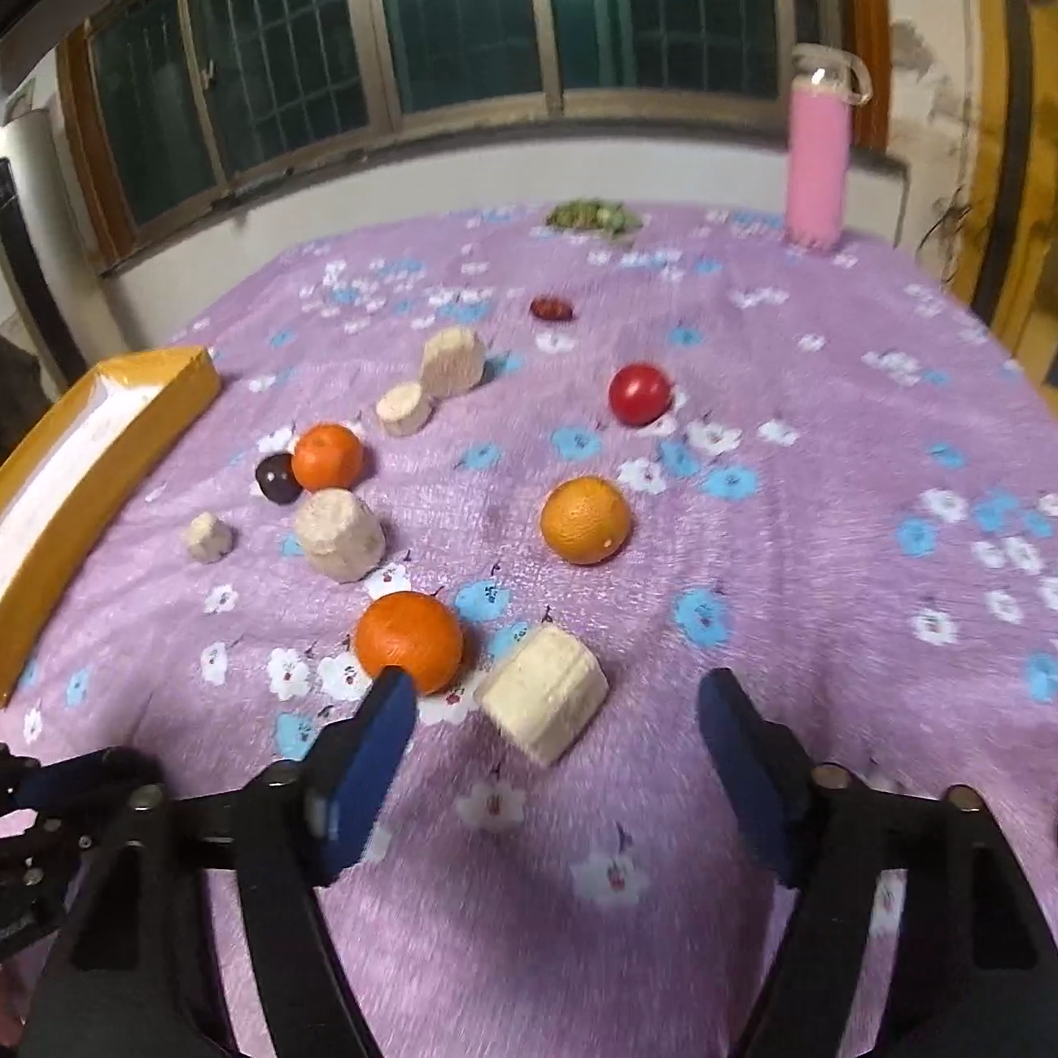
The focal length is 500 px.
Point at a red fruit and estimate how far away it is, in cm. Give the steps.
Pixel: (639, 391)
Edge pixels: (623, 368), (654, 420)
Span in pixels = √((654 − 623)² + (420 − 368)²) = 61 px
Physical span ≈ 2.9 cm
Depth = focal length × physical span ÷ span in pixels = 500 × 2.9 ÷ 61 = 23.8 cm
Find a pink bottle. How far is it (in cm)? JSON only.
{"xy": [810, 174], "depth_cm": 35.2}
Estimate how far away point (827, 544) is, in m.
0.18
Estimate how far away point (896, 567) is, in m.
0.17
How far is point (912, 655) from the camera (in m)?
0.14
